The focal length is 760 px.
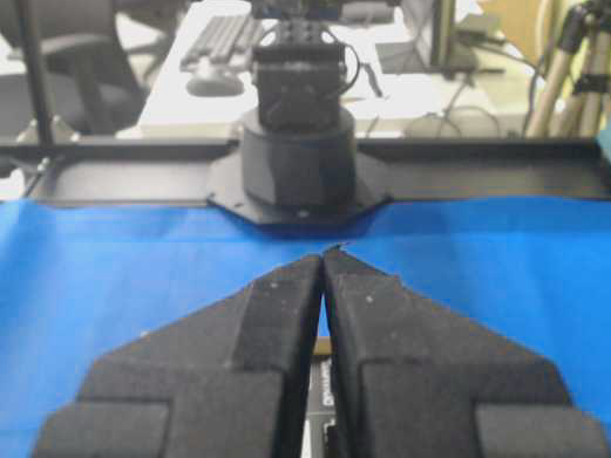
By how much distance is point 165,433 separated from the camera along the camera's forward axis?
81mm

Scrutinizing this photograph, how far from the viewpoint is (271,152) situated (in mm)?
637

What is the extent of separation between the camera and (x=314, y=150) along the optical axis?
24.89 inches

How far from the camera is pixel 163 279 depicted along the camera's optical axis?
23.08 inches

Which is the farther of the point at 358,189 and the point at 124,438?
the point at 358,189

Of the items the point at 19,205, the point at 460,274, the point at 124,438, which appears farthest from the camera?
the point at 19,205

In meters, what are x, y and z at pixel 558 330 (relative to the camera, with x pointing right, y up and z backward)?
(0.171, -0.069, -0.522)

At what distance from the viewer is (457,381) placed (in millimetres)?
88

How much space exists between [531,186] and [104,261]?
0.40 m

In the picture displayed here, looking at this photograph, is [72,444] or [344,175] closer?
[72,444]

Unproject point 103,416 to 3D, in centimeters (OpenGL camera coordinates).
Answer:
(-2.2, -2.0, -8.3)

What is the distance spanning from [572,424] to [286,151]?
0.56 m

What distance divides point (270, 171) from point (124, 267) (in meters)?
0.14

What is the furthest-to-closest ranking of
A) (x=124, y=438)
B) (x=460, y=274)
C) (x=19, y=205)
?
(x=19, y=205) > (x=460, y=274) > (x=124, y=438)

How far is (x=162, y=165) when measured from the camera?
770 mm

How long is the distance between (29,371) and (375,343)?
16.81 inches

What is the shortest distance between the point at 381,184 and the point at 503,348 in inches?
23.94

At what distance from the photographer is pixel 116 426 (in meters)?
0.08

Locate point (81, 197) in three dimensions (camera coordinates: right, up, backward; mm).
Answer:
(-205, 29, -709)

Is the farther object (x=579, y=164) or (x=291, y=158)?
(x=579, y=164)

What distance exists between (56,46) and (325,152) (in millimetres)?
1159

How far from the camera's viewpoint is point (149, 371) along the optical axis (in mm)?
89

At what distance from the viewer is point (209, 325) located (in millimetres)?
106
